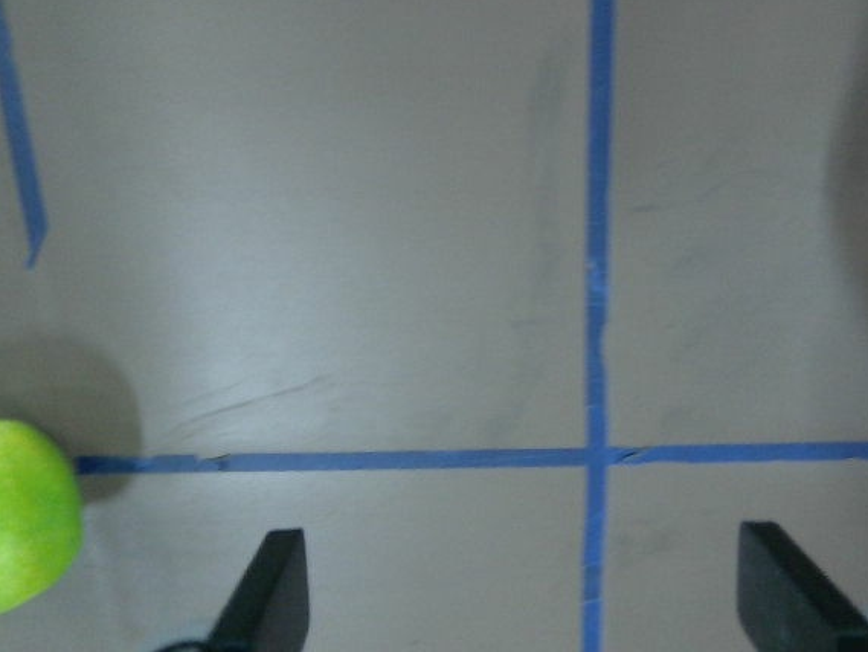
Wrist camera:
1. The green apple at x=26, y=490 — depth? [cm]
The depth is 29.0 cm.
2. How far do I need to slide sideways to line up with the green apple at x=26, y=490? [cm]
Best guess: 19.3 cm left.
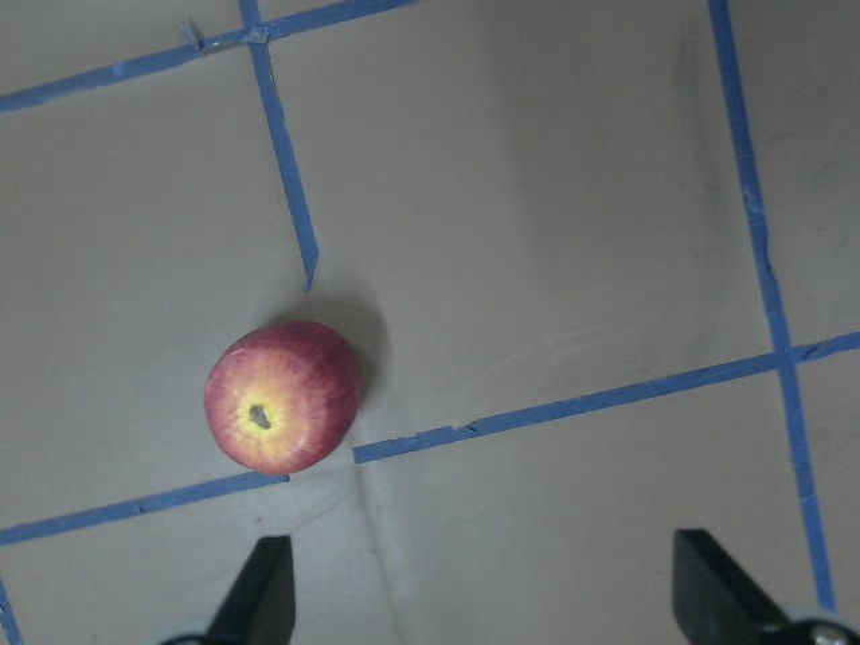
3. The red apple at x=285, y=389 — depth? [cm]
The depth is 29.1 cm.
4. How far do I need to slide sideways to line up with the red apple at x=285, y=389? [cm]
Best guess: 8.1 cm left.
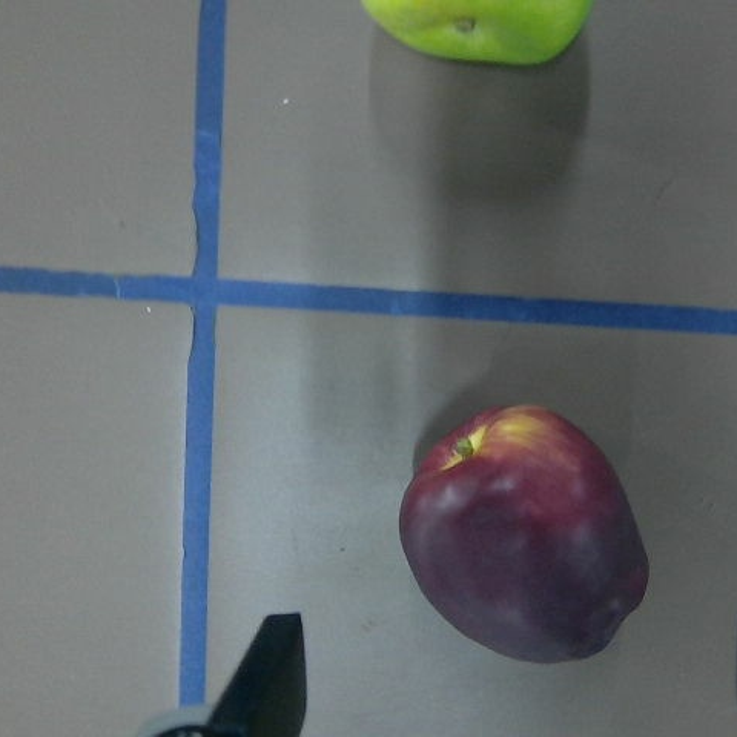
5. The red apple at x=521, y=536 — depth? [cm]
The depth is 21.8 cm.
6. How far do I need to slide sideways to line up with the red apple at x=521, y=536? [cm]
Best guess: 0.5 cm right.
